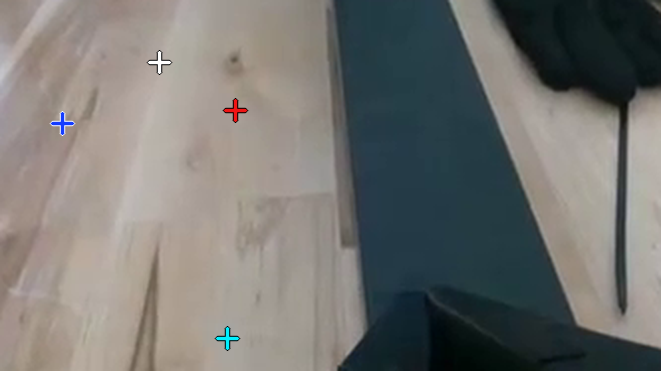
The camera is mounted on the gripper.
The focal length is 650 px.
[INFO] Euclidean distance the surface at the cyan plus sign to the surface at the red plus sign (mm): 131
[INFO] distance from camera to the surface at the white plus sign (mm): 352
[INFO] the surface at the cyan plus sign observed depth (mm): 216
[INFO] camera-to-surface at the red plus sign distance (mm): 313
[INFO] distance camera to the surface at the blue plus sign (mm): 311
